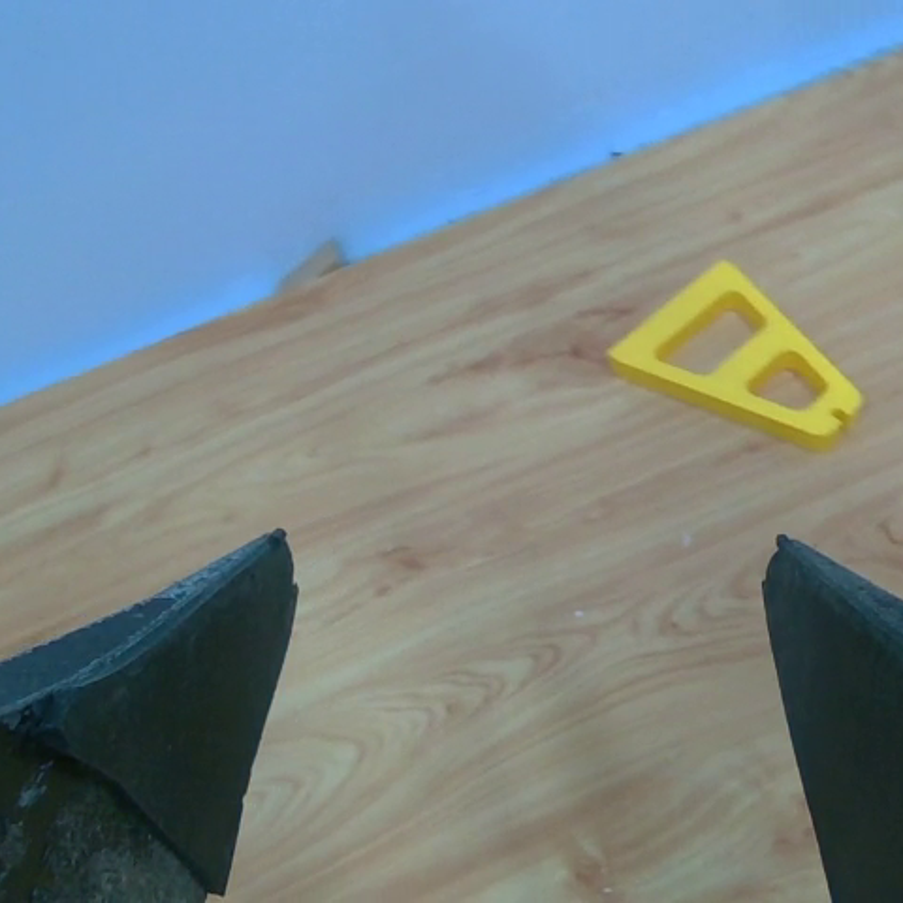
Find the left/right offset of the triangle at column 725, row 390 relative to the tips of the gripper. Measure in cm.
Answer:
10.0 cm to the right.
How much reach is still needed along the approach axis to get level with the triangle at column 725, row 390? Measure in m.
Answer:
~0.219 m.
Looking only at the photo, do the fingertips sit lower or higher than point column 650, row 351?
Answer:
Lower.
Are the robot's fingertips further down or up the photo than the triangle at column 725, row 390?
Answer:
Down.
